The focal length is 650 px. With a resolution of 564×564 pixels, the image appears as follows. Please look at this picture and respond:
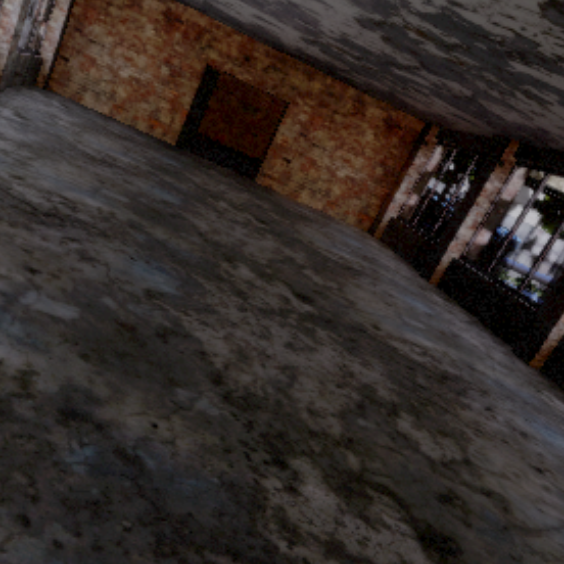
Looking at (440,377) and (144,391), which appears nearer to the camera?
(144,391)

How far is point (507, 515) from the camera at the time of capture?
14.7ft

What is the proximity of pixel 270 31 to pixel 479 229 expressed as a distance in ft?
19.9

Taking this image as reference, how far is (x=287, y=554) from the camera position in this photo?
2.84m

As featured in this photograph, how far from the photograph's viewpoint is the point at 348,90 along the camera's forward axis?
18.5 m

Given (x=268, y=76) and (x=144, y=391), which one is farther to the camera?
(x=268, y=76)

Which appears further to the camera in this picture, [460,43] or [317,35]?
[317,35]

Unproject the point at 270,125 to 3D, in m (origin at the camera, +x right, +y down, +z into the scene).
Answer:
(-0.65, -6.02, 27.31)

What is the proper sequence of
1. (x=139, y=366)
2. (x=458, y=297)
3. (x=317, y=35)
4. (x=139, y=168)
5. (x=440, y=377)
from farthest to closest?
1. (x=458, y=297)
2. (x=317, y=35)
3. (x=139, y=168)
4. (x=440, y=377)
5. (x=139, y=366)

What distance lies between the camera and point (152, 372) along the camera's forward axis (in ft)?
13.1

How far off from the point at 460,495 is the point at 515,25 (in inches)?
170

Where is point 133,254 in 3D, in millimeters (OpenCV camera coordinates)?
(-1466, -239, 6308)

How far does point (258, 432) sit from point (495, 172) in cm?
1172

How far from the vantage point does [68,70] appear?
56.6 feet

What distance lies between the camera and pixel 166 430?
339cm

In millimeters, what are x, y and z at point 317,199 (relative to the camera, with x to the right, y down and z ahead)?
(875, -2187, 19192)

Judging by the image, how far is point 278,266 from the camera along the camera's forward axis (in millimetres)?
8982

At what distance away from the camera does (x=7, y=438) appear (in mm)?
2657

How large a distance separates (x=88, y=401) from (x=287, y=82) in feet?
52.6

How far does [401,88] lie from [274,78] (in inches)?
189

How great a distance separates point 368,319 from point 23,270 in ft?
15.9

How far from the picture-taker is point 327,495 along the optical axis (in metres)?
3.55

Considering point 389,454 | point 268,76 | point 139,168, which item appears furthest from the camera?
point 268,76
